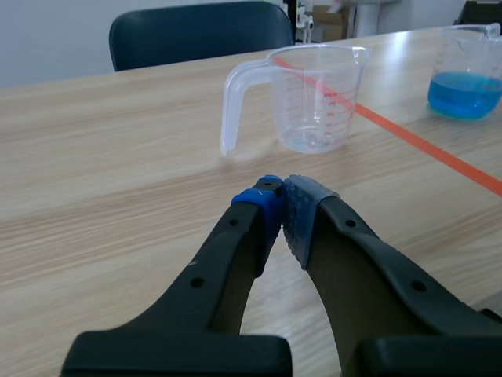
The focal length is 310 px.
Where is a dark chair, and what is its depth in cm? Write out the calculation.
Position in the image: (199, 33)
Edge pixels: (109, 43), (288, 18)
Size in pixels = sqrt((288 - 109)^2 + (43 - 18)^2) = 181 px
Real size ≈ 43.4 cm
Depth = focal length * real size / size in pixels = 310 * 43.4 / 181 = 74.3 cm
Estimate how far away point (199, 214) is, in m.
0.251
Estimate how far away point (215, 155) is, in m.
0.323
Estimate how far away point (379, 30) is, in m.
2.458
